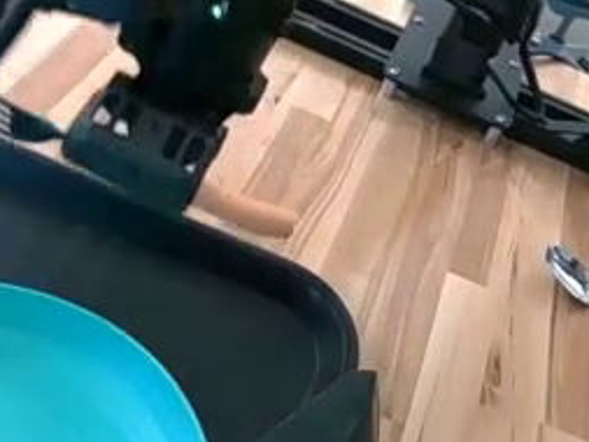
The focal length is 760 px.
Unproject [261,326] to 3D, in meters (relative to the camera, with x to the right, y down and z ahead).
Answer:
(-0.019, 0.069, 0.493)

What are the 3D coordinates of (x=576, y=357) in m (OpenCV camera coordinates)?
(0.212, 0.102, 0.538)

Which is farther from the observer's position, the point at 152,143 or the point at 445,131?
the point at 445,131

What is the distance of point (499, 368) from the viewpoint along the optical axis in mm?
513

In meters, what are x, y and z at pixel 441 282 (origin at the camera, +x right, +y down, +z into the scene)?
(0.111, 0.046, 0.559)

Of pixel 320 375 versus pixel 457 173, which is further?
pixel 457 173

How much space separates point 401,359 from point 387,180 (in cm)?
17.7

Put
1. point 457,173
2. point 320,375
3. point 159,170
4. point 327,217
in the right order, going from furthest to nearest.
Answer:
point 457,173, point 327,217, point 320,375, point 159,170

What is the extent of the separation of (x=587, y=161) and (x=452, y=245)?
20.8cm

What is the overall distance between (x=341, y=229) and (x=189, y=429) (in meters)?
0.219

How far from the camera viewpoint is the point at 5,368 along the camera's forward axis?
16.86 inches

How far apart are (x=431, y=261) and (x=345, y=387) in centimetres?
48.6

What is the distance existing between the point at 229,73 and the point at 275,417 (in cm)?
20.5

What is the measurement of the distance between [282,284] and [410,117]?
25.7 centimetres

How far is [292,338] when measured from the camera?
1.614 feet

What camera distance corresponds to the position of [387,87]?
71.0 cm

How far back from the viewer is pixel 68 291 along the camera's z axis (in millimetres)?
480

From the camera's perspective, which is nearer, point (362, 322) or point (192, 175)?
point (192, 175)

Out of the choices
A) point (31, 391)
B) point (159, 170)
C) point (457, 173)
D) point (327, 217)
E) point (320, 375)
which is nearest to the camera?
point (159, 170)

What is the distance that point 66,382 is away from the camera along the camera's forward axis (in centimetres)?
43.0

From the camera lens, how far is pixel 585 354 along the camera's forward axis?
0.542 metres

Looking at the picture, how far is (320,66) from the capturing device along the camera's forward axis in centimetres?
71.2

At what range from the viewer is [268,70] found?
68.7 cm
